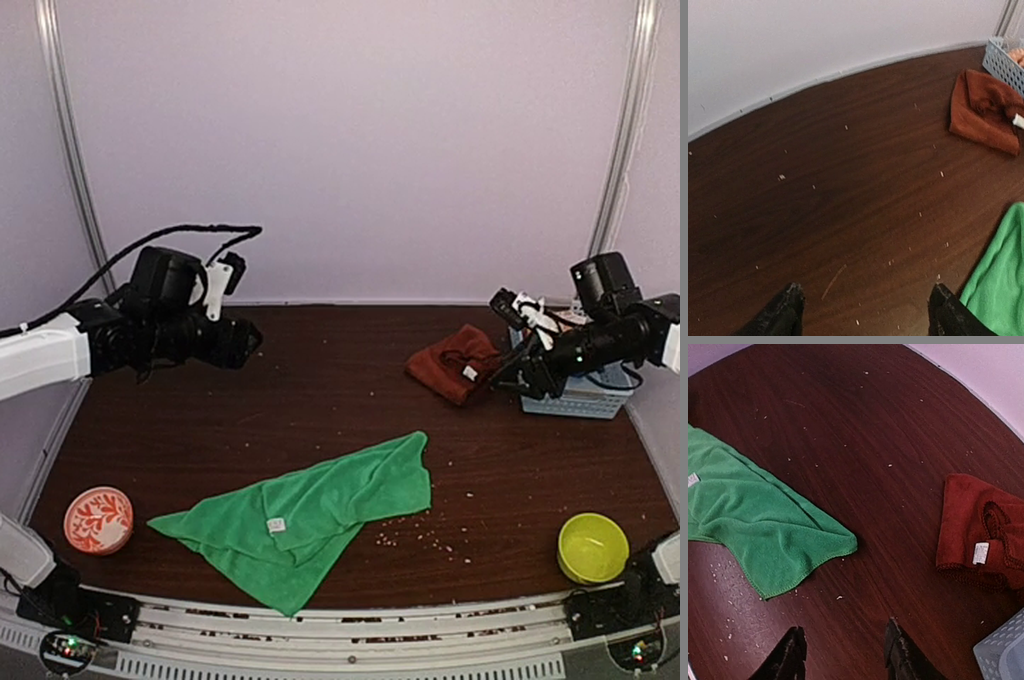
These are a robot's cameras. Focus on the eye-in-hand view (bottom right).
(1) Would moving the gripper 8 centimeters in its pointing direction leave it still before the grey-blue plastic basket at 1017,641? Reply YES or NO.
Solution: NO
(2) How far is the green towel at 740,509 laterally from where the fingertips are (centimetres)? A rough figure will do.
Solution: left by 15
(3) Is the rust-red towel at 991,530 less than 14 centimeters from the gripper's fingertips? Reply YES or NO.
Solution: NO
(4) Find the left/right offset of the grey-blue plastic basket at 1017,641 relative to the tips of the gripper. Answer in centimetres. A rough figure will do.
Solution: right by 18
(5) Find the gripper-frame vertical offset from the pointing axis to the grey-blue plastic basket at 1017,641. Answer in centimetres. A rough figure will do.
Solution: down by 10
